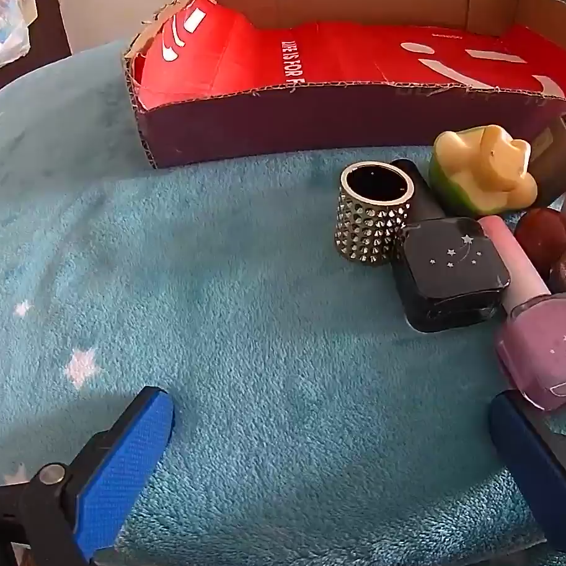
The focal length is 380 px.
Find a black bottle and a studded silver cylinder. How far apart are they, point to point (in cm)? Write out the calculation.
Black bottle: pixel (451, 276), depth ≈ 11.6 cm
Studded silver cylinder: pixel (371, 231), depth ≈ 12.8 cm
Offset across the image ≈ 2.8 cm
Depth offset = 12.8 − 11.6 = 1.2 cm
Distance = √(offset across the image² + depth offset²) = √(2.8² + 1.2²) = 3.0 cm
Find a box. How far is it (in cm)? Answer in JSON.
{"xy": [320, 27], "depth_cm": 32.1}
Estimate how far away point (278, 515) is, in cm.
8.8
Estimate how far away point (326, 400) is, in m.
0.11
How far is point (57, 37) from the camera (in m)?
0.91
